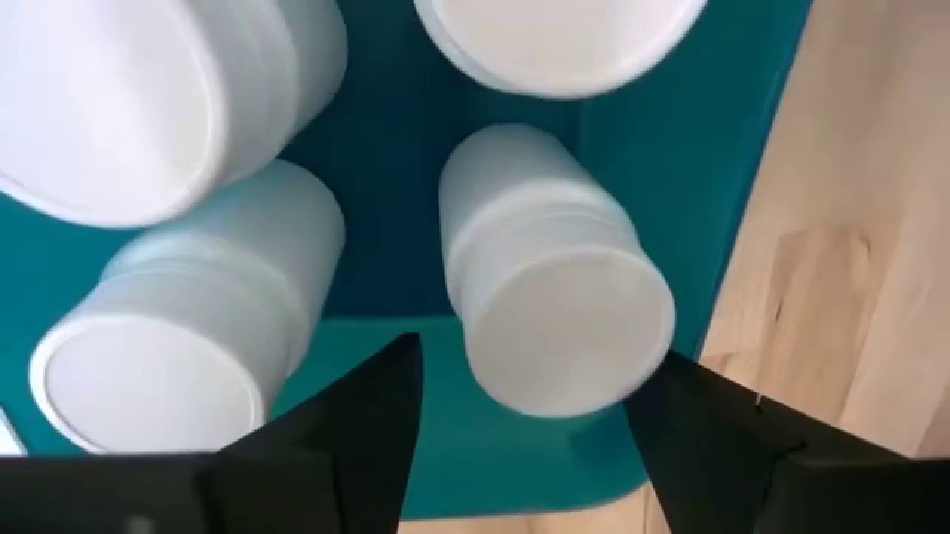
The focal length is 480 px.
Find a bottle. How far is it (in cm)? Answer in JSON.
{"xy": [552, 289], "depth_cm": 7.5}
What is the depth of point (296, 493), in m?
0.048
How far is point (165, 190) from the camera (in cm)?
6.2
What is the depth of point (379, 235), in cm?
14.5
